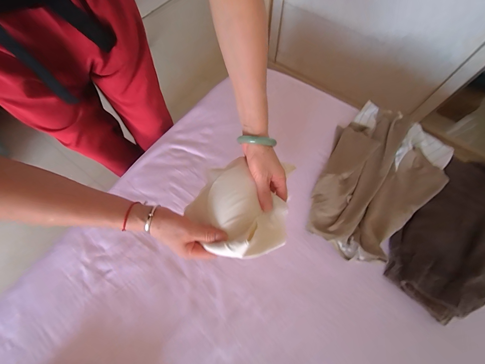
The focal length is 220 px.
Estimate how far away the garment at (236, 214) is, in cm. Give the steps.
Edges: (209, 171), (279, 247)
Actual size ≈ 16.5 cm
Size in the image = √((279 - 209)² + (247 - 171)²) = 103 px
Depth = focal length × actual size / size in the image = 220 × 16.5 / 103 = 35.2 cm
